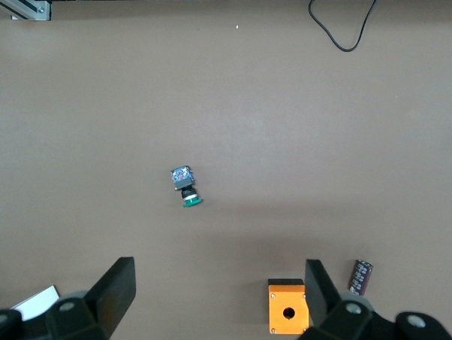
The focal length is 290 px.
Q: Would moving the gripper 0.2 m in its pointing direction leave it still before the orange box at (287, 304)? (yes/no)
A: Yes.
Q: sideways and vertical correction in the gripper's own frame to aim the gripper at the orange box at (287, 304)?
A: To line the gripper up with the orange box at (287, 304) in its own frame, it should move 9.8 cm right and 24.5 cm down.
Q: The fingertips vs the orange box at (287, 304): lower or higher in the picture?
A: The fingertips are higher in the picture.
